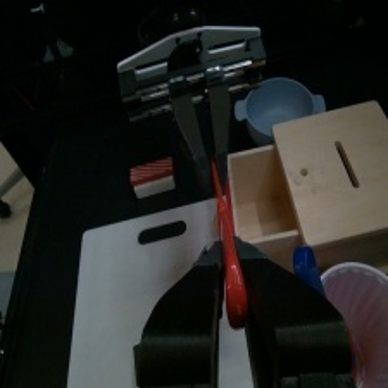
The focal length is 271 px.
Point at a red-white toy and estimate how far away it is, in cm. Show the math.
Position in the image: (152, 175)
Endpoints: (131, 184), (173, 173)
Size in the image = sqrt((173 - 131)**2 + (184 - 173)**2) = 43 px
Actual size ~ 7.5 cm
Distance from the camera = focal length * actual size / size in the image = 271 * 7.5 / 43 = 47.3 cm
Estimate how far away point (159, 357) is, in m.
0.07
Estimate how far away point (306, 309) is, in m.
0.08
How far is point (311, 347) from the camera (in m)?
0.07
